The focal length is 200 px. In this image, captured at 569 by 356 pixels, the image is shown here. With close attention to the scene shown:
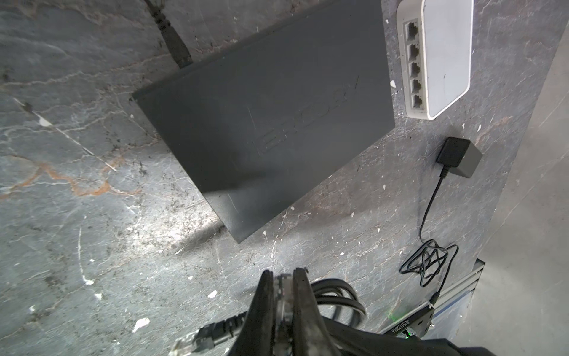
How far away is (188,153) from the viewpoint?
0.356 ft

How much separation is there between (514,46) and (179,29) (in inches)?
16.36

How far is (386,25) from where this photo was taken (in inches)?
6.75

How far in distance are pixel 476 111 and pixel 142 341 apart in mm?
444

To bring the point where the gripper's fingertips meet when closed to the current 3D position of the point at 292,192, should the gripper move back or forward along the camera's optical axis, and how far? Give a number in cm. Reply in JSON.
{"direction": "forward", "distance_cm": 5.2}

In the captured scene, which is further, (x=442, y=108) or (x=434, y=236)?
(x=434, y=236)

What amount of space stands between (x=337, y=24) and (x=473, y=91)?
0.25 meters

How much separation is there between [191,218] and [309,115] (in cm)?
10.9

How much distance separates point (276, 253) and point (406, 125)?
0.617 feet

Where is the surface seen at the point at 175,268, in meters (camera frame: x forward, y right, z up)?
(0.150, -0.082, -0.071)

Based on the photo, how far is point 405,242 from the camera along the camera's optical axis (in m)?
0.29

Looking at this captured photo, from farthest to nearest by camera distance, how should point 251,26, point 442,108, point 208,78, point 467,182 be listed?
point 467,182 > point 442,108 > point 251,26 > point 208,78

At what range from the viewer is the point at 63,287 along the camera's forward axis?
4.83 inches

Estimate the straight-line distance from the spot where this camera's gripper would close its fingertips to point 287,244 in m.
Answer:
0.10

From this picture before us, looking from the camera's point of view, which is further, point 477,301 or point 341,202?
point 477,301

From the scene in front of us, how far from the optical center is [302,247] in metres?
0.20

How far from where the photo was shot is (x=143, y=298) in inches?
5.76

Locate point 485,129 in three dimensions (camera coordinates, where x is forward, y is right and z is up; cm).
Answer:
(30.2, 30.6, 5.5)

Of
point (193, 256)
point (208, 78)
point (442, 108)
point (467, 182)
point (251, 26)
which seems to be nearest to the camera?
point (208, 78)

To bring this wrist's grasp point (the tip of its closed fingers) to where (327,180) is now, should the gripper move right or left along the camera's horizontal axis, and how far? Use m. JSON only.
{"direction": "right", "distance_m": 0.043}

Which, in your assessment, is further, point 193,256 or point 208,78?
point 193,256

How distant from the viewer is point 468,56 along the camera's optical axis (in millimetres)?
197

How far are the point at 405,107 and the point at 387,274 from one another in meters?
0.22

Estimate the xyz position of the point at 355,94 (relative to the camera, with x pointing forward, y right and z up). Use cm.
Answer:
(14.6, 5.2, 5.1)

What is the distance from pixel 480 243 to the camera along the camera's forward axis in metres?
0.44

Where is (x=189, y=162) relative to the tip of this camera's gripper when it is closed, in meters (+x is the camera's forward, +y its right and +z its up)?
(0.016, -0.051, 0.054)

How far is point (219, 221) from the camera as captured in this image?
155 millimetres
